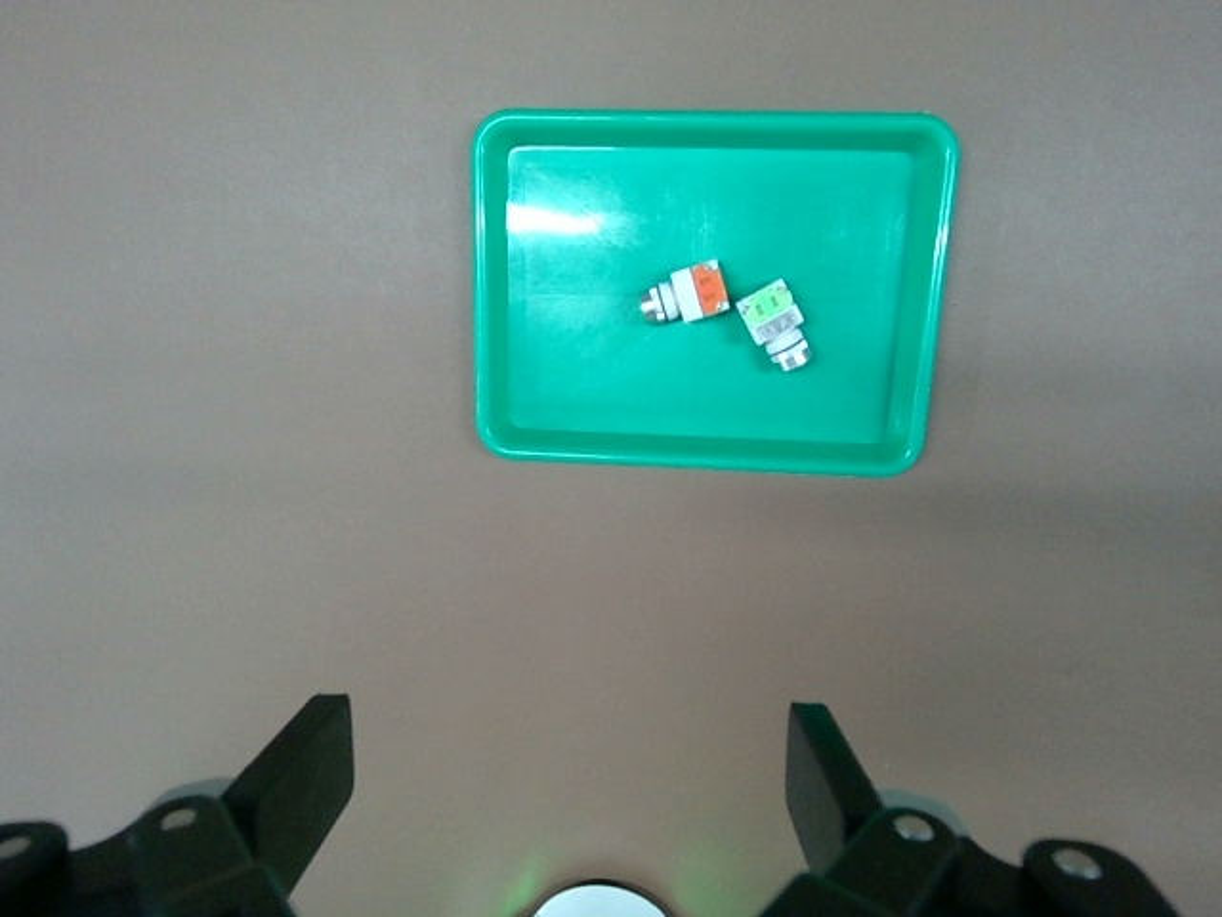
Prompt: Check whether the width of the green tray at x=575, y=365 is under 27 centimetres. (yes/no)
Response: no

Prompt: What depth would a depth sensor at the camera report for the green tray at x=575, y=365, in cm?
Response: 57.9 centimetres

